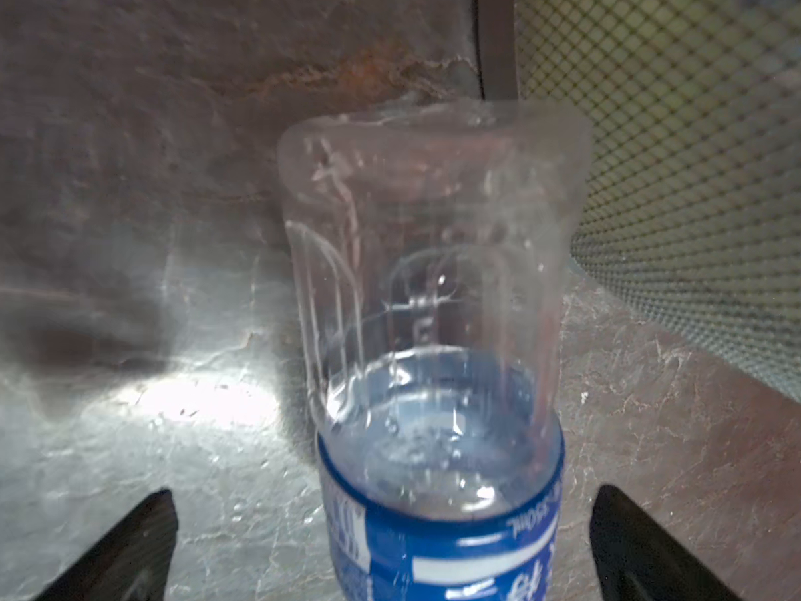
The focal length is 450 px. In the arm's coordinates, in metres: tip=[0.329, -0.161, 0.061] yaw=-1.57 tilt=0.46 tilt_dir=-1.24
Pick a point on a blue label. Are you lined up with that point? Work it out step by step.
Blue label: at (448, 584)
Where the gripper would land: (375, 509)
Error right in the picture ≈ 0.012 m
Error up in the picture ≈ -0.014 m
Picture right, in the arm's axes = (cos(yaw), sin(yaw)) = (cos(-1.57), sin(-1.57)) = (0.001, -1.000)
Picture up, in the arm's axes = (-sin(yaw), cos(yaw)) = (1.000, 0.001)
Move = error right × picture right + error up × picture up = 0.012 × (0.001, -1.000) + (-0.014) × (1.000, 0.001) = (-0.014, -0.012) m
Goal = tip + move = (0.329, -0.161) + (-0.014, -0.012) = (0.315, -0.173) m
Length of the move = √((-0.014)² + (-0.012)²) = 0.018 m
Lined up (within 0.02 m)? 0.018 < 0.02, so yes
